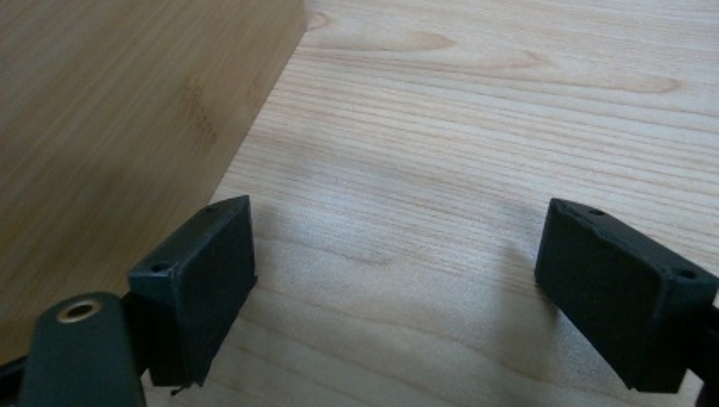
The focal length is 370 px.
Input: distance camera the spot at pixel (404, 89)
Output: 13.3 centimeters
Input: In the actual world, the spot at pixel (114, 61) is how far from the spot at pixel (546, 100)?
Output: 12.9 centimeters
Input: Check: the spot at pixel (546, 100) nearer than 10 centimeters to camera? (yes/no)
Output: no
